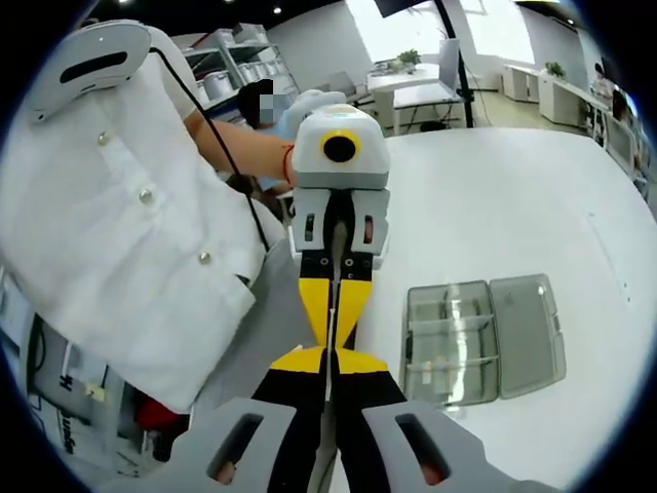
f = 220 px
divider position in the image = x=331, y=308
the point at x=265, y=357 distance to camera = 23.6 cm
